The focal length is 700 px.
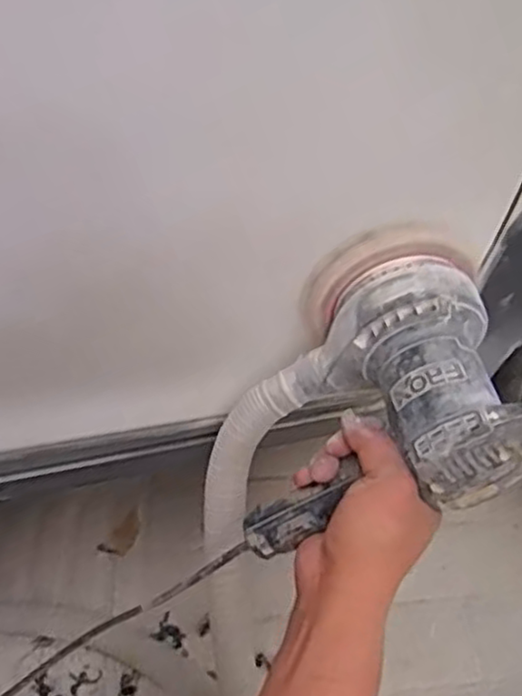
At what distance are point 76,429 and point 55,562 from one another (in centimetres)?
40.8

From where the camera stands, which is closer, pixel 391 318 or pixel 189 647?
pixel 391 318

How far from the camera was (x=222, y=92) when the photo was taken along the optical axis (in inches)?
18.32

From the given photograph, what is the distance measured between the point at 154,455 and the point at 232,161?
0.940 ft

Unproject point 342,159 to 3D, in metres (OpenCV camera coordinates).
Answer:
(0.061, -0.141, 0.516)

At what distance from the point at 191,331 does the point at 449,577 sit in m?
0.532

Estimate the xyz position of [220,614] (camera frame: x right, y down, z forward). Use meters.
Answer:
(-0.047, 0.316, 0.865)

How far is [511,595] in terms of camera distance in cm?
88.3

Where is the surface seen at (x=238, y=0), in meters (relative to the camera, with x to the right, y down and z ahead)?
(-0.014, -0.213, 0.420)

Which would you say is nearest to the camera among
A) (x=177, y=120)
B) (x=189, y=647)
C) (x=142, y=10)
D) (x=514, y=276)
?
(x=142, y=10)

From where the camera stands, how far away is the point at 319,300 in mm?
535

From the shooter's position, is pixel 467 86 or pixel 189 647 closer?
pixel 467 86

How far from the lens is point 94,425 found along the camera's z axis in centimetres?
61.1

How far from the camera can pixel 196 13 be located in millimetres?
418

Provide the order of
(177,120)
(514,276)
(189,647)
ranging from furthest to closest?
(189,647)
(514,276)
(177,120)

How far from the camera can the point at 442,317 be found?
1.597ft

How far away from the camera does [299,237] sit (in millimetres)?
546

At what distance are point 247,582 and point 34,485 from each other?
34.2 cm

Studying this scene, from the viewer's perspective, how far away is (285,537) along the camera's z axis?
502 millimetres

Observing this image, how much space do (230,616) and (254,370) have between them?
15.36 inches

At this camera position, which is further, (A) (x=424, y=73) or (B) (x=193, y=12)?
(A) (x=424, y=73)

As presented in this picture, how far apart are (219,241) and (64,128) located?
139 mm

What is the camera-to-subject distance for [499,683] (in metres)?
0.816
